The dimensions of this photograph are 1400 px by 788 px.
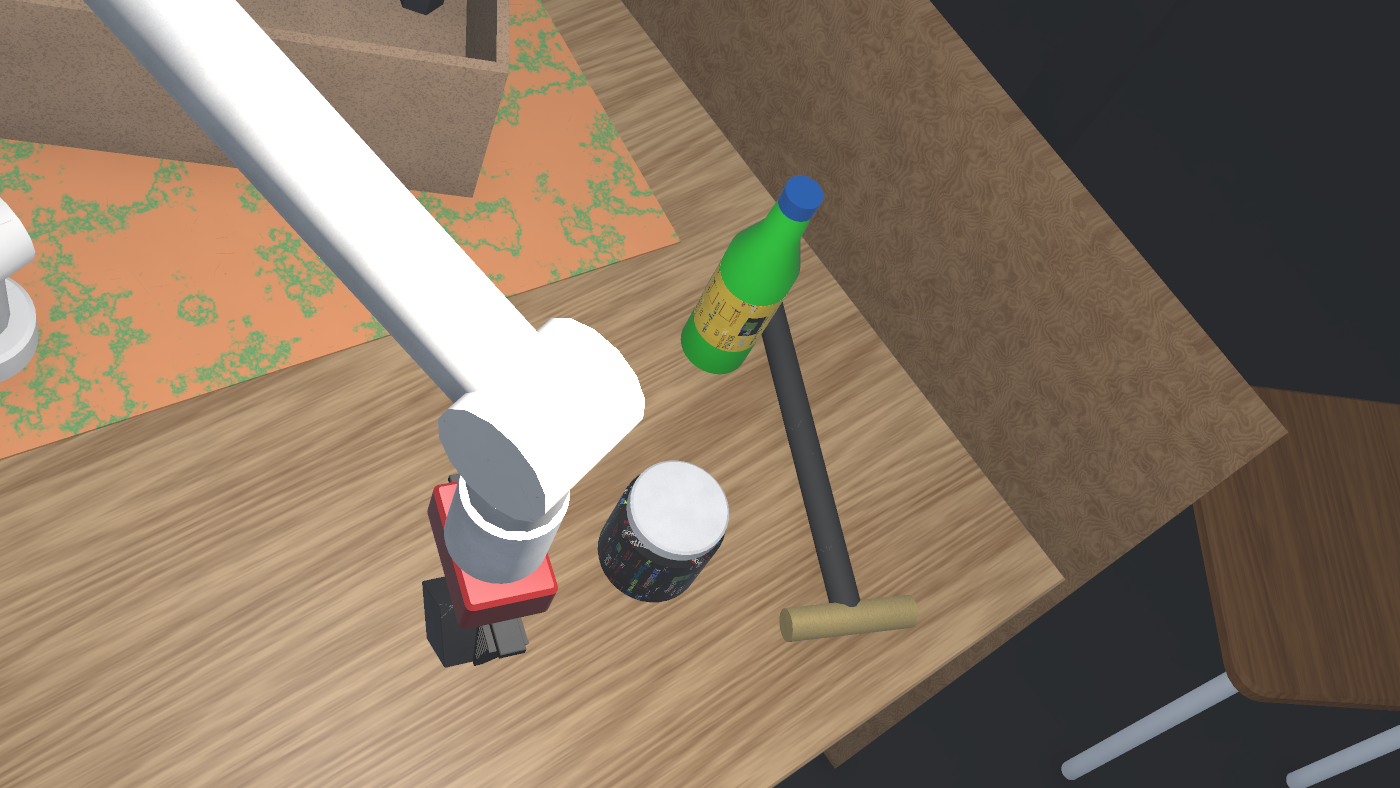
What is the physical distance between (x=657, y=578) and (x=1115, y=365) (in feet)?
1.67

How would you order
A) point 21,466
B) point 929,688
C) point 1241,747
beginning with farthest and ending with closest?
point 1241,747
point 929,688
point 21,466

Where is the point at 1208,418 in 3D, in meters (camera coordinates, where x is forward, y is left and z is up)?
(1.391, -0.443, -0.021)

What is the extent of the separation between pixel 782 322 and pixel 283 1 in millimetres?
525

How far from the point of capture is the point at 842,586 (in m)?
1.28

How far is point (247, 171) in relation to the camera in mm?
696

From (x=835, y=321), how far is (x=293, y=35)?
1.731ft

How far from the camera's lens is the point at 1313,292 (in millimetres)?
2925

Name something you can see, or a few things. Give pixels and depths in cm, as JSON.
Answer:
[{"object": "bottle", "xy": [750, 282], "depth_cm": 124.7}]

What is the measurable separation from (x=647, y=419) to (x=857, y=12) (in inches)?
18.80

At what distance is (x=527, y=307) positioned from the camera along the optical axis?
1.34 meters

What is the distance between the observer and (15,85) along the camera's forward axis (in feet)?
3.99

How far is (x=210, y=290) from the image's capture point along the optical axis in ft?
4.14

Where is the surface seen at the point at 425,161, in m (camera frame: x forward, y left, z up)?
(1.327, 0.228, 0.193)

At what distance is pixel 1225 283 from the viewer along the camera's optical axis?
9.422 feet

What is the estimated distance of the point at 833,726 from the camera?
1245 mm

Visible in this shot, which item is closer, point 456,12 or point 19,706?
point 19,706

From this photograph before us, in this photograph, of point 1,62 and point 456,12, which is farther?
point 456,12
